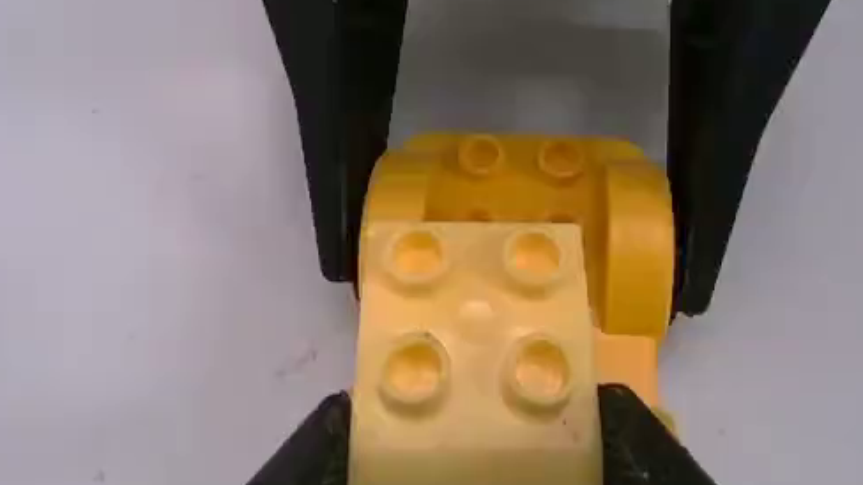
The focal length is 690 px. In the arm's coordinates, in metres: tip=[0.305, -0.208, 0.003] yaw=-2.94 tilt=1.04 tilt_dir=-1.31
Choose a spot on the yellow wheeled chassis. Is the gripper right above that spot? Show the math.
Yellow wheeled chassis: pixel (517, 190)
Where the gripper would land: (478, 427)
Gap right in the image ≈ 0.006 m
Gap up in the image ≈ 0.045 m
Image right, in the arm's axes = (cos(yaw), sin(yaw)) = (cos(-2.94), sin(-2.94)) = (-0.980, -0.200)
Image up, in the arm's axes = (-sin(yaw), cos(yaw)) = (0.200, -0.980)
Move = gap right · image right + gap up · image up = 0.006 · (-0.980, -0.200) + 0.045 · (0.200, -0.980) = (0.003, -0.045) m
Goal = tip + move = (0.305, -0.208) + (0.003, -0.045) = (0.308, -0.253) m
Distance to move = √(0.003² + (-0.045)²) = 0.045 m
Lined up (within 0.02 m)? 0.045 ≥ 0.02, so no
